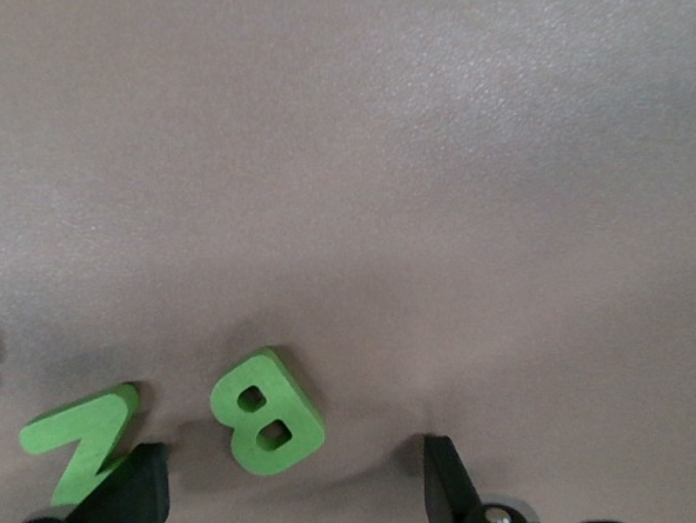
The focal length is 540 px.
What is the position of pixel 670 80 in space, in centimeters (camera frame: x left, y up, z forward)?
(-8.5, 4.8, 14.3)

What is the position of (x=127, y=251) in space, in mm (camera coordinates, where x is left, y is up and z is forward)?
(61, 3, 146)

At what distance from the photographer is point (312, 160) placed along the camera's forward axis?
14.4 cm

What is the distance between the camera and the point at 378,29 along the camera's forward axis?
14.0cm

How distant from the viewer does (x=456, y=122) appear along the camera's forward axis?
0.470 feet

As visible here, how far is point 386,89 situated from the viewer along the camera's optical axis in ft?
0.466

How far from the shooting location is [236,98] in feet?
0.465

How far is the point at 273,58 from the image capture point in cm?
14.1

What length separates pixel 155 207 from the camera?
0.145 meters

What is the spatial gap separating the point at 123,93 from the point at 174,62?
1.6cm

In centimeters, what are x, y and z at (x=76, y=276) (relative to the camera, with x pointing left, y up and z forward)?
(7.6, -0.4, 14.6)

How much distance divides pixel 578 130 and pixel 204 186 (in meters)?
0.102

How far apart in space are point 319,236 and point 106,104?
0.222ft

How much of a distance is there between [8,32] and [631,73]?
167mm

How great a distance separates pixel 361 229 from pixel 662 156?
0.272 ft

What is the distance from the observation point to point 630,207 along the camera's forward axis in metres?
0.146

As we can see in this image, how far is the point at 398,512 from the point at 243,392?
0.058 metres

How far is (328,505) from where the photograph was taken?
6.09 inches
